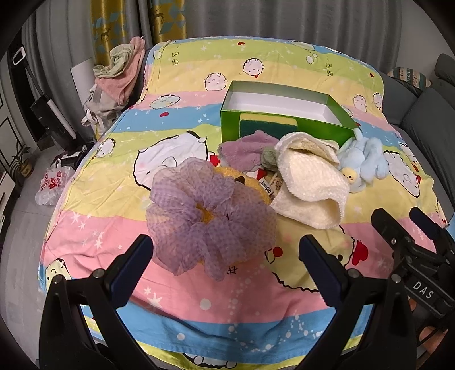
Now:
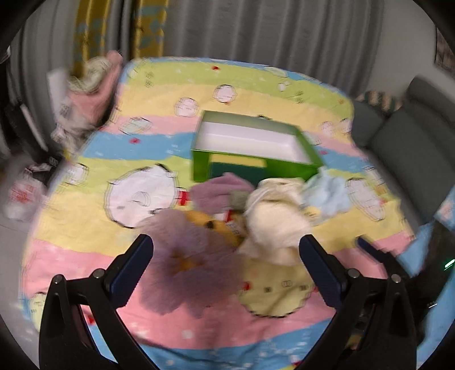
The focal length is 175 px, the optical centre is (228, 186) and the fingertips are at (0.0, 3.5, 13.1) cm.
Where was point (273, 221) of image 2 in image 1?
[307, 172]
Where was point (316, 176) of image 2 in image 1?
[351, 139]
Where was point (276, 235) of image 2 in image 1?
[311, 187]
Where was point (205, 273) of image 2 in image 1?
[229, 226]
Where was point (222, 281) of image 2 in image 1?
[249, 238]
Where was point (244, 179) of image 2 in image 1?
[276, 137]
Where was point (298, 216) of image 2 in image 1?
[334, 171]
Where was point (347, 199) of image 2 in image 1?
[384, 164]
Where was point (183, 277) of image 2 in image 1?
[204, 229]
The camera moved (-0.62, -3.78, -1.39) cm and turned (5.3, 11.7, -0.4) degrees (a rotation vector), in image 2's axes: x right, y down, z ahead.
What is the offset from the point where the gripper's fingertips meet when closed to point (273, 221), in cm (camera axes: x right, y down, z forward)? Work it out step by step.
Match in image 1: (307, 172)
Lens distortion: too large to triangulate
Depth ~ 19.3 cm
Right of the camera ~ 5.2 cm
Down from the camera ~ 4.1 cm
Offset = (right, down, depth) - fingertips = (5.2, 4.1, 19.3) - (0.0, 3.5, 13.1) = (5.2, 0.6, 6.2) cm
Between the fingers? no
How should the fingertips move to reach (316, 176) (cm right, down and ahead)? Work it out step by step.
Match in image 1: (351, 139)
Lens distortion: too large to triangulate
Depth ~ 31.4 cm
Right of the camera ~ 17.4 cm
Down from the camera ~ -2.0 cm
Offset = (right, down, depth) - fingertips = (17.4, -2.0, 31.4) - (0.0, 3.5, 13.1) = (17.4, -5.5, 18.3) cm
Between the fingers? no
